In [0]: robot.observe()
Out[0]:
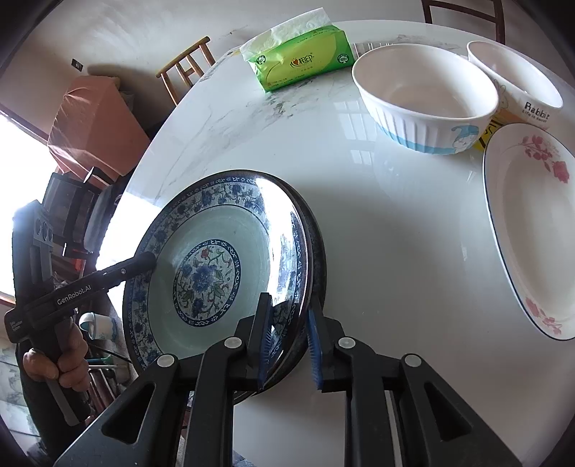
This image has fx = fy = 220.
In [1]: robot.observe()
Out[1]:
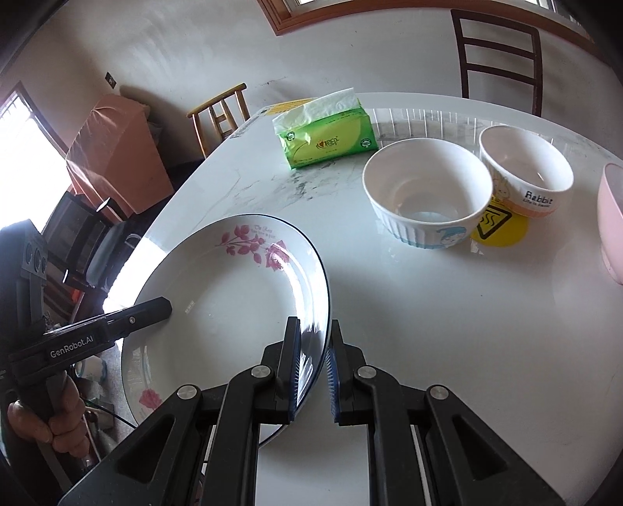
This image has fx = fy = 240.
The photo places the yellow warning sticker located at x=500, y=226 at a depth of 0.187 metres.
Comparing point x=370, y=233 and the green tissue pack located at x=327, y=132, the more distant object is the green tissue pack located at x=327, y=132.
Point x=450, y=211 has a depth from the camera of 0.211 metres.
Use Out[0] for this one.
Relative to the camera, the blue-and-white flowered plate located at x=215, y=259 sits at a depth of 0.176 metres.
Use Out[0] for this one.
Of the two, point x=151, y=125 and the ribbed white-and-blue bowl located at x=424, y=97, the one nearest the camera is the ribbed white-and-blue bowl located at x=424, y=97.
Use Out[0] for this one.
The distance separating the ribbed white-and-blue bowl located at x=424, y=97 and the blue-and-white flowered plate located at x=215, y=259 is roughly 0.242 metres.
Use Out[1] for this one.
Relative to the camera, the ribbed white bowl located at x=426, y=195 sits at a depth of 0.223 metres.
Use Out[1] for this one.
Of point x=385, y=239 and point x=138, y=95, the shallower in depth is point x=385, y=239.
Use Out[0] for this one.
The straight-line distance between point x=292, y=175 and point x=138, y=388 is 0.191 metres.
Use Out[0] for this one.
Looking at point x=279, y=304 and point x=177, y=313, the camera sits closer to point x=279, y=304.
